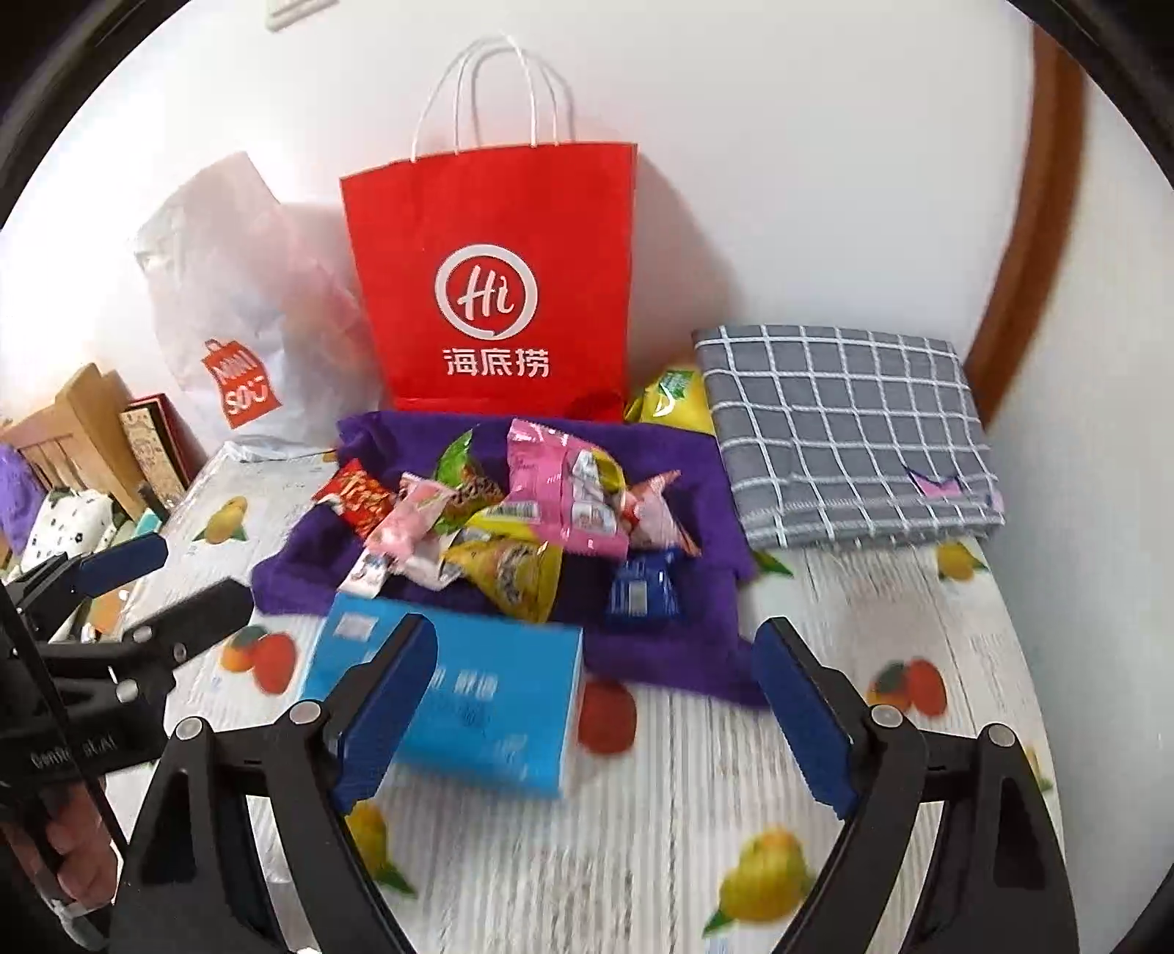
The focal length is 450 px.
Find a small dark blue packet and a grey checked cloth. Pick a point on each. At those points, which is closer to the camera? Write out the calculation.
Small dark blue packet: at (642, 591), depth ≈ 29.9 cm
Grey checked cloth: at (845, 435), depth ≈ 38.4 cm
Depths: 29.9 < 38.4
Closer: small dark blue packet
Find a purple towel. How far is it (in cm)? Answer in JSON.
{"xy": [698, 654], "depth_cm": 25.1}
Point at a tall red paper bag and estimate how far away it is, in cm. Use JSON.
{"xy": [495, 260], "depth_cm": 30.2}
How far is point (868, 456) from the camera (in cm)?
37.5
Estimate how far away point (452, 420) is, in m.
0.405
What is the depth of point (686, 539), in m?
0.331
